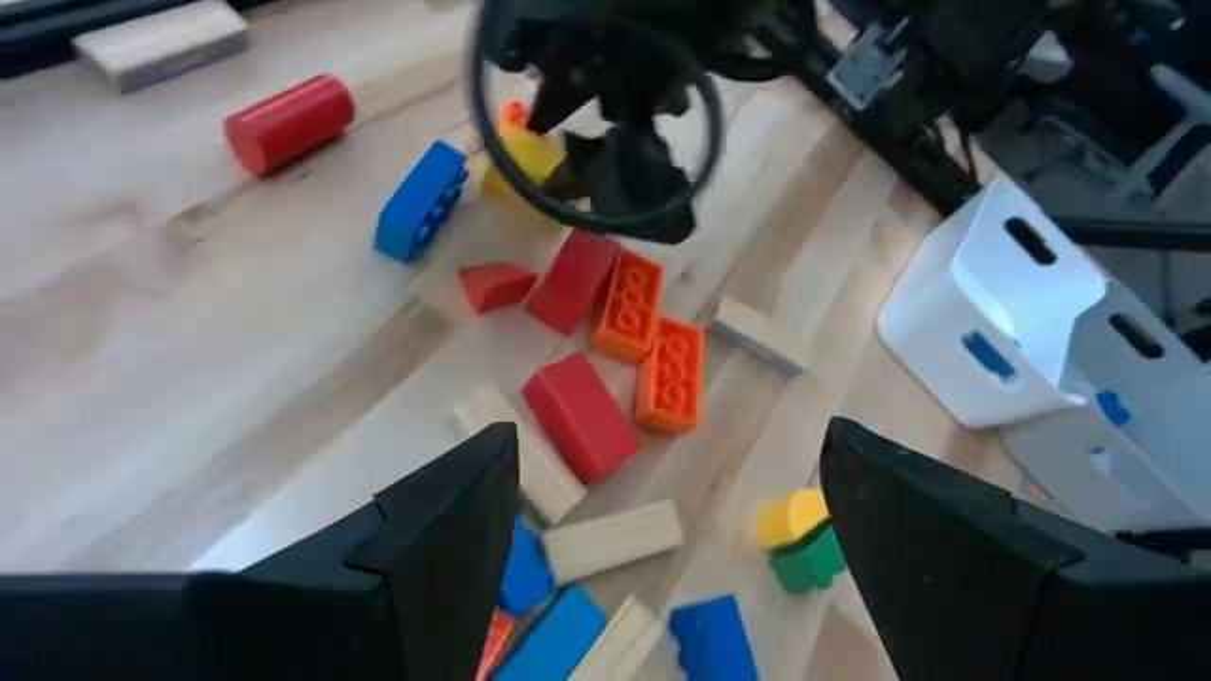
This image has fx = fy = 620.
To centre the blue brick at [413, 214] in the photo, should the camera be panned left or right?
left

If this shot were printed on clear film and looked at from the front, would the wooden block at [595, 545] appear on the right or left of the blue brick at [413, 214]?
right

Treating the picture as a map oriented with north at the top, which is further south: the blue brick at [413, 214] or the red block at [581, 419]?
the red block

